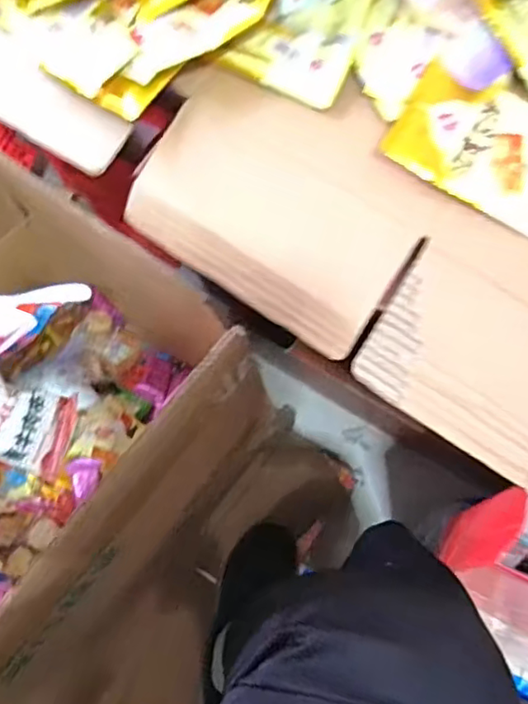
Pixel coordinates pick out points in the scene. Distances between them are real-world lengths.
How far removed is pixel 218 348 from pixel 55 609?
266 millimetres

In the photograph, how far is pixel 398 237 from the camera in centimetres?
45.1

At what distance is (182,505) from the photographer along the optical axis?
63.6 cm

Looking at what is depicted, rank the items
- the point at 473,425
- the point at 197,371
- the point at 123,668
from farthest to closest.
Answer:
1. the point at 123,668
2. the point at 197,371
3. the point at 473,425

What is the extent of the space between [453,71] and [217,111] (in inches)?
7.27

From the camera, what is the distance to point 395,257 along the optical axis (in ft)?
1.478

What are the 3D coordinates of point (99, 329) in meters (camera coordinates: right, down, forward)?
(-0.238, -0.031, 0.887)

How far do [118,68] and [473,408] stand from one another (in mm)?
376

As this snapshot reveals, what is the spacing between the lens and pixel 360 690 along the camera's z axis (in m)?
0.311

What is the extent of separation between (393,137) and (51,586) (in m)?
0.432

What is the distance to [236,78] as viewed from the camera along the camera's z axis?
1.623 ft

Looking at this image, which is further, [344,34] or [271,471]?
[271,471]

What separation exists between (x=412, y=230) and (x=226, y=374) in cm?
19.5

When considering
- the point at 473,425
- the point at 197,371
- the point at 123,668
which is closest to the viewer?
the point at 473,425

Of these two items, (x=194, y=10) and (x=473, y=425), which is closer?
(x=473, y=425)

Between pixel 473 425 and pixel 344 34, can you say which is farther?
pixel 344 34

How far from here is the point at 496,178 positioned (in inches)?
17.46

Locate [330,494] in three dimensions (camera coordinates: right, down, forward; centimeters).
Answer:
(9.7, 20.7, 85.9)

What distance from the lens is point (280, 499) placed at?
85.5 cm

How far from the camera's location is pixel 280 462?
868 millimetres

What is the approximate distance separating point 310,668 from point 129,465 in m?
0.213

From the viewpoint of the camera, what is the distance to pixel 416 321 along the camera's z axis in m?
0.446

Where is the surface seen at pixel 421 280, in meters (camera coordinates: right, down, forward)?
(0.116, -0.052, 0.442)
